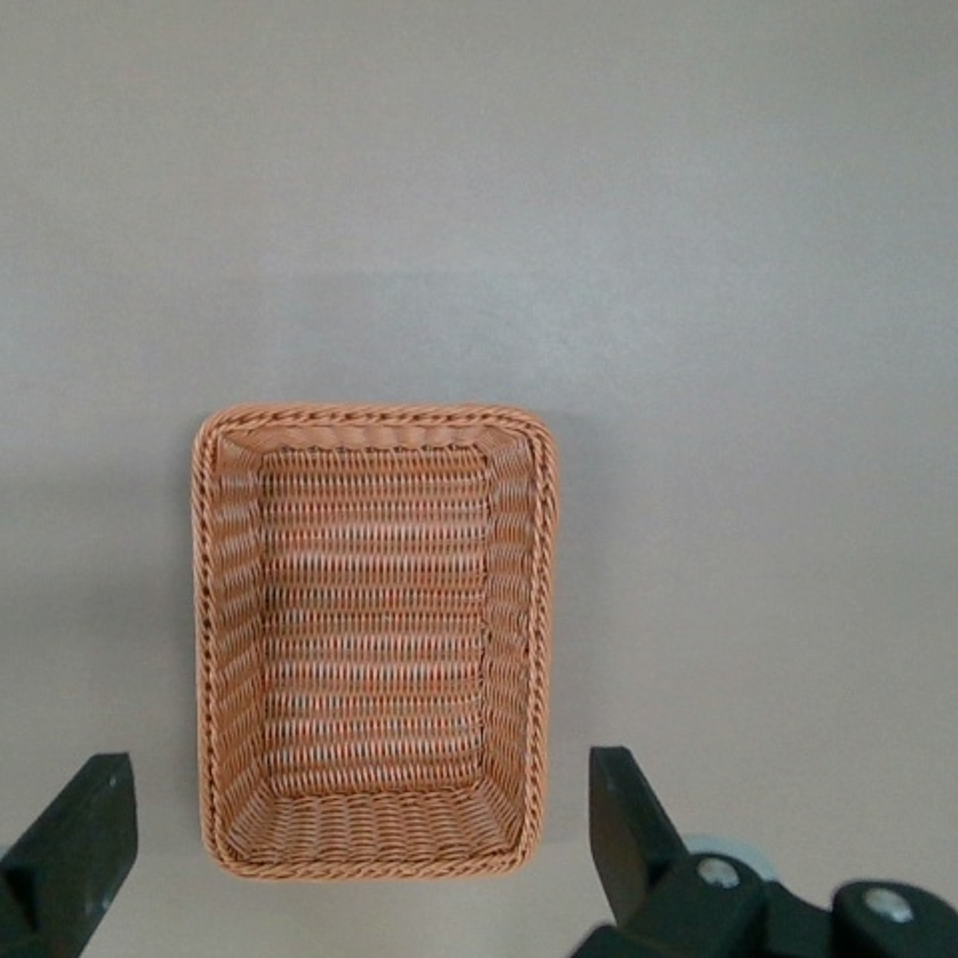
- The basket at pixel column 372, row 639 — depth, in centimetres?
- Around 58.6 cm.
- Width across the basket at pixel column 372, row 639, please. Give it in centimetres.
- That'd be about 24.3 cm.
